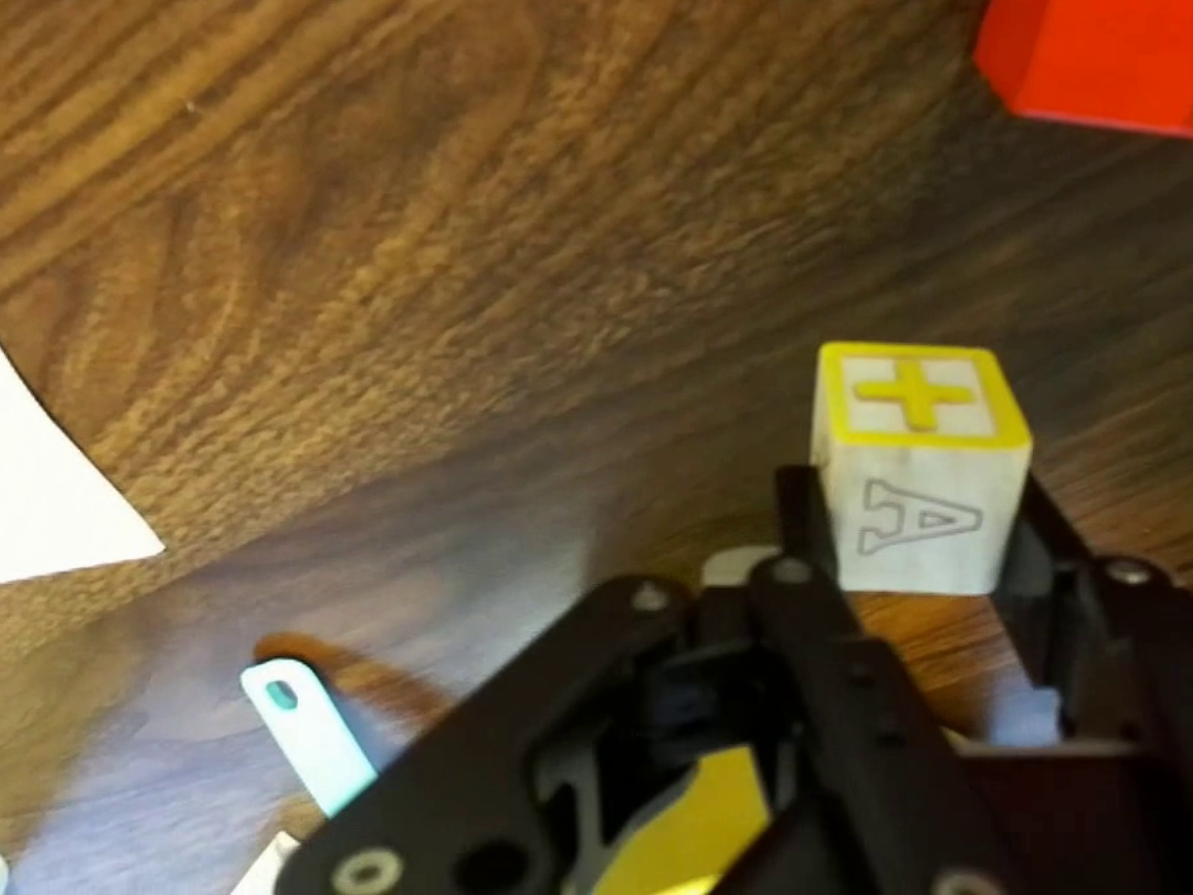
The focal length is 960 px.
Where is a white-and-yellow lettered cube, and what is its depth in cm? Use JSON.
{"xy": [919, 427], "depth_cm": 14.4}
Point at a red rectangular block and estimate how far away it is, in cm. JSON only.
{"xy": [1112, 26], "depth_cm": 14.5}
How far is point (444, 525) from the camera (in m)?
0.244
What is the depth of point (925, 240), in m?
0.199
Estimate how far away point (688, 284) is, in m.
0.203
